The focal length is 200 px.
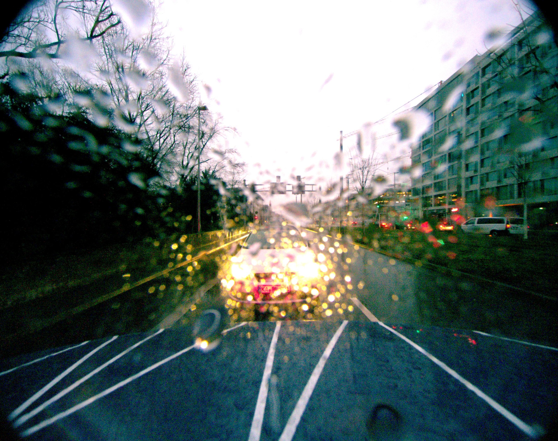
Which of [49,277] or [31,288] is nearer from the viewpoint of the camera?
[31,288]

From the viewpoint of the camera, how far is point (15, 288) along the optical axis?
3396mm

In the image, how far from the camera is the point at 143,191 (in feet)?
26.7

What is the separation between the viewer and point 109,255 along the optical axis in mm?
5278

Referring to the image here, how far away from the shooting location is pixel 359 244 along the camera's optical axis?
38.2 ft

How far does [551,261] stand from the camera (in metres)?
6.69

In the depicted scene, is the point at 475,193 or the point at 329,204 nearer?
the point at 329,204

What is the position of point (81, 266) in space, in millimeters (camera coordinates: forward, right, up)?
(4529, -4590, -1000)

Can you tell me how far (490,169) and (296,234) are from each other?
4904 cm

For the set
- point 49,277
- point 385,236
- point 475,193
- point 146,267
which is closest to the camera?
point 49,277

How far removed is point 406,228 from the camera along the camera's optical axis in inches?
1208

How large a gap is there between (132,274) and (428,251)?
11.9m

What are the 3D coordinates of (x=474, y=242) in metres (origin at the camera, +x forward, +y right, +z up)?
(11.97, 11.87, -1.20)

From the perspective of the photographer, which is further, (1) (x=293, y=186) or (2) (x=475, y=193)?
(2) (x=475, y=193)

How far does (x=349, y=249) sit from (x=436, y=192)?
177ft

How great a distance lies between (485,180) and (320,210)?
33.3 meters

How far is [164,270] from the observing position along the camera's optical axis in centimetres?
661

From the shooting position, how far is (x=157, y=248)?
7244mm

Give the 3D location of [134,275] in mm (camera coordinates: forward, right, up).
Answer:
(6056, -4500, -1637)

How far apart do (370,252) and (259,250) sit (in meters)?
6.53

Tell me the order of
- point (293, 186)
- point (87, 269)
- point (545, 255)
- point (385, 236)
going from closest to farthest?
point (87, 269)
point (545, 255)
point (385, 236)
point (293, 186)

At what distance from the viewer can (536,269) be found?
224 inches

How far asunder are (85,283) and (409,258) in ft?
31.7
